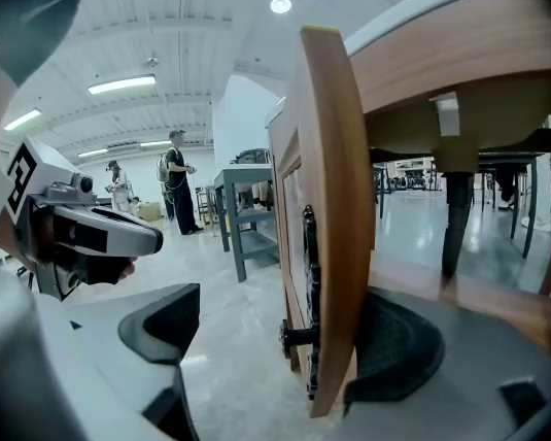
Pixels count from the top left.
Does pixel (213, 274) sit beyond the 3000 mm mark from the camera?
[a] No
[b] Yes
[a] No
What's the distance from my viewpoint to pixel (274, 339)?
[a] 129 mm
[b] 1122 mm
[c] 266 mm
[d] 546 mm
[d] 546 mm
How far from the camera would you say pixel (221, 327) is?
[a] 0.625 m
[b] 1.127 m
[a] 0.625 m
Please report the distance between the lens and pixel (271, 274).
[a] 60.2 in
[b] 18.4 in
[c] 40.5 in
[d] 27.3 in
[c] 40.5 in
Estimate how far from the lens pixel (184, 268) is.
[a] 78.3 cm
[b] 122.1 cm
[b] 122.1 cm
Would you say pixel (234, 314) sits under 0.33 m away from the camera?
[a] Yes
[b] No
[b] No
